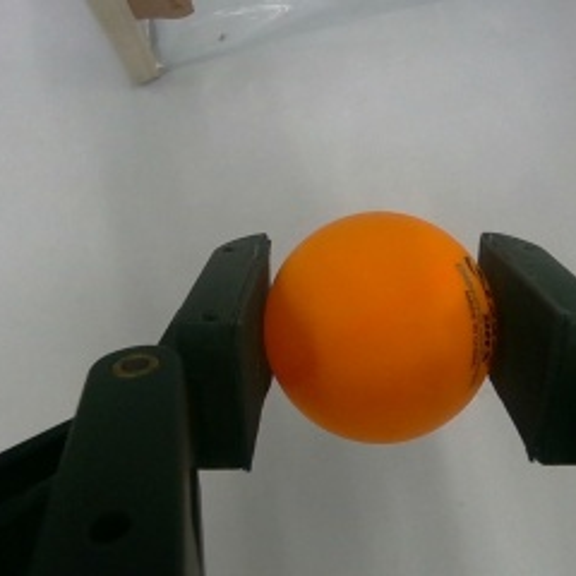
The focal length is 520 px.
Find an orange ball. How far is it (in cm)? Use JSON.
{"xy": [378, 315], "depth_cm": 8.5}
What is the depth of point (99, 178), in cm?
18.1
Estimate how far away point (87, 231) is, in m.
0.180
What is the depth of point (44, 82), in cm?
18.6
